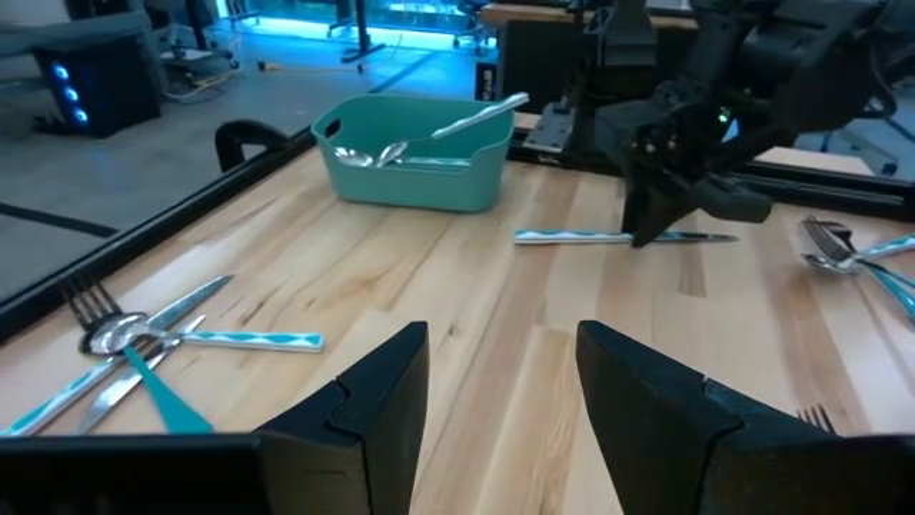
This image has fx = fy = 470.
Question: If this photo were rotated 90 degrees clockwise, would the light-blue handle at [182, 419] end up nearer the top or bottom?
Answer: Top

Question: From the camera's view, which side of the light-blue handle, left or right, is farther from the gripper?
Answer: Left

